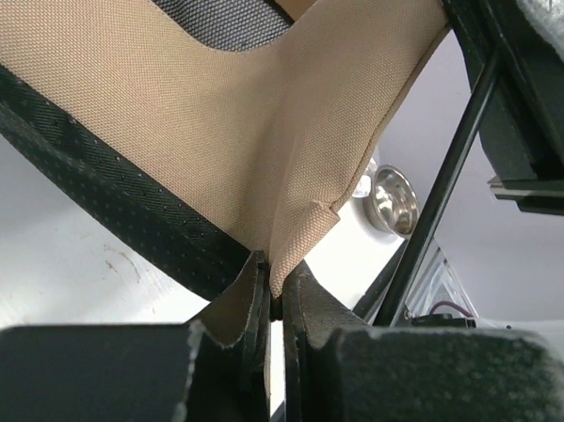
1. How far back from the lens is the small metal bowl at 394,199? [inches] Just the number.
26.7
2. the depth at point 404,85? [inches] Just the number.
5.2
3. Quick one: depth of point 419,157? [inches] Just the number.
28.3
